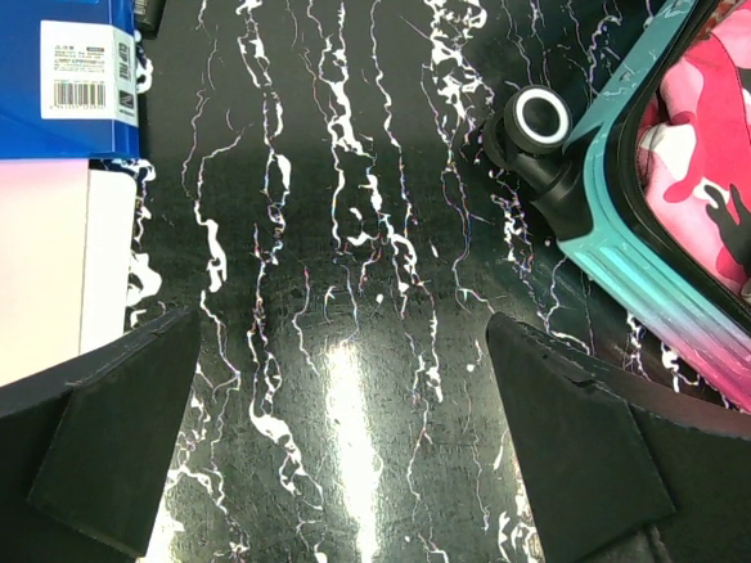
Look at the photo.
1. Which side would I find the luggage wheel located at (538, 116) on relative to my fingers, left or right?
The luggage wheel located at (538, 116)? right.
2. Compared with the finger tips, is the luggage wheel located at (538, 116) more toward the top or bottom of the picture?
The luggage wheel located at (538, 116) is nearer the top of the picture than the finger tips.
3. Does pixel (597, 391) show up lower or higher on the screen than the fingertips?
Pixel (597, 391) is lower in the image.
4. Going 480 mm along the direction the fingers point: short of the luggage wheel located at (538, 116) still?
No
